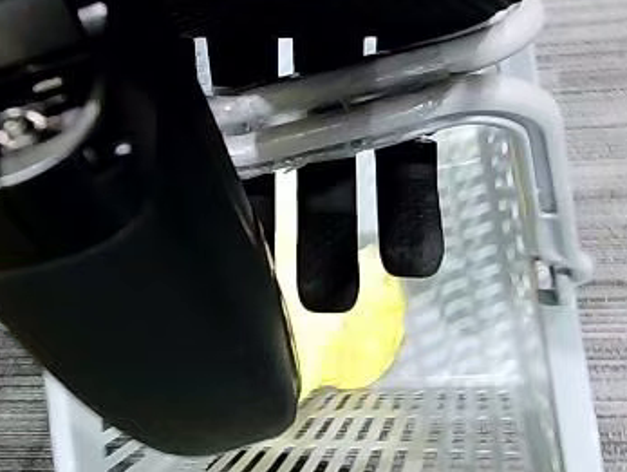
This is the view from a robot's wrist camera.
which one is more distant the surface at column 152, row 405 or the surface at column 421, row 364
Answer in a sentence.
The surface at column 421, row 364 is further.
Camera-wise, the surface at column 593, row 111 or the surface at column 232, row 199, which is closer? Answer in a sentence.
The surface at column 232, row 199 is nearer the lens.
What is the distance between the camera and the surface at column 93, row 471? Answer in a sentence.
Its depth is about 29.7 cm.
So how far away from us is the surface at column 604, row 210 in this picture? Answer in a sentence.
The depth is 61.1 cm.
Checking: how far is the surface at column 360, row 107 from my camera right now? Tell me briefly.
Around 9.6 cm.
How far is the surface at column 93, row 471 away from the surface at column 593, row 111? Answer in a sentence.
The distance is about 62.6 cm.
